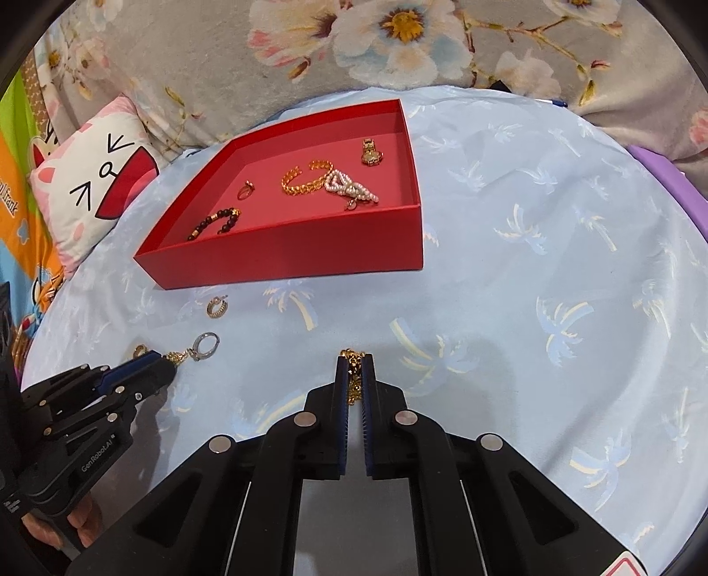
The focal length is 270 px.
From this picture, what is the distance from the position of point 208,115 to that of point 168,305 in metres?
0.486

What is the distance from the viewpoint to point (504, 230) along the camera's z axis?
178 millimetres

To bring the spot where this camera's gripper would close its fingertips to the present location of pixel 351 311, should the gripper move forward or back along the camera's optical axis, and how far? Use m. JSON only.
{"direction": "forward", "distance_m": 0.035}

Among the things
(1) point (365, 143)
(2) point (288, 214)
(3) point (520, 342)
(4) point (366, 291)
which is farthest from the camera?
(1) point (365, 143)

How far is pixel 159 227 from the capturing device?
214 mm

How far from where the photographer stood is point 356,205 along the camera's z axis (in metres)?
0.225

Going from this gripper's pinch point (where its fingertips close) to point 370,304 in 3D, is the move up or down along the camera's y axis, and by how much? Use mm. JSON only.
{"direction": "up", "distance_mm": 32}

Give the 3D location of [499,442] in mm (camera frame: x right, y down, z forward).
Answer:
(39, 40, 60)

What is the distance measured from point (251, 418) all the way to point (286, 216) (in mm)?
179

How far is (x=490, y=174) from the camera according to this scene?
0.223 metres

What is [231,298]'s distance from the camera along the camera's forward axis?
193 mm

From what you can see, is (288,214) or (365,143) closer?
(288,214)

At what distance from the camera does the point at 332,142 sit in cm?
31.9

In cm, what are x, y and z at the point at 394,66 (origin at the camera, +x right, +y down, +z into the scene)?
(6.4, -39.0, 33.7)

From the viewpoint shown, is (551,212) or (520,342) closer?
(520,342)

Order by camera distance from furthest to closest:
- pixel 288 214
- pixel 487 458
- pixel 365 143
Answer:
1. pixel 365 143
2. pixel 288 214
3. pixel 487 458

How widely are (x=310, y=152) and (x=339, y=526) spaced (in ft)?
1.220

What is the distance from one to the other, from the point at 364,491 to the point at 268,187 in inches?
11.89

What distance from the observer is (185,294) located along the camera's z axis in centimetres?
21.0

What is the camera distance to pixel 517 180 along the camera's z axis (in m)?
0.209

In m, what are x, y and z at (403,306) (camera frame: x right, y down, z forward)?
(0.028, 0.005, 0.159)

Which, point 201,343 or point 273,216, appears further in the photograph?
point 273,216

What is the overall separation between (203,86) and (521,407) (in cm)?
66.9

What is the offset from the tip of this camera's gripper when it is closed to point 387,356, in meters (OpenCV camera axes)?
(0.016, -0.005, 0.013)

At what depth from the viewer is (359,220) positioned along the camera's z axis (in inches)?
5.62

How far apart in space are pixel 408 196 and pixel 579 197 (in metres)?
0.175

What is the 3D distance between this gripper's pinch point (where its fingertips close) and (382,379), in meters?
0.015
